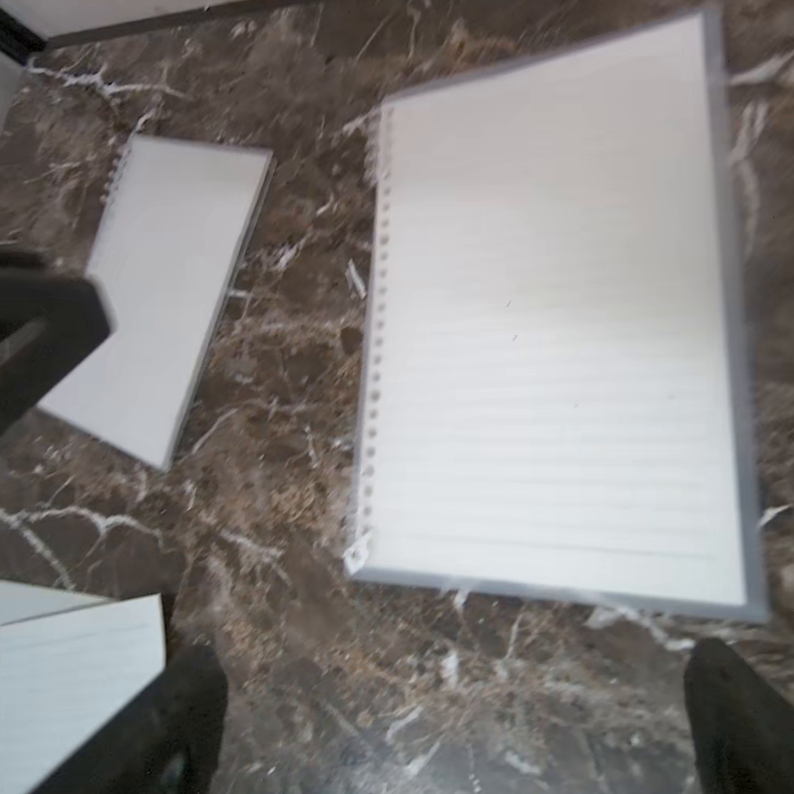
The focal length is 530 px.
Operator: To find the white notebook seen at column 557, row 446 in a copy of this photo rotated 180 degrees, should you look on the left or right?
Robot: left
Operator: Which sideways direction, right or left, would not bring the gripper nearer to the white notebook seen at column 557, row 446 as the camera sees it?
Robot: left
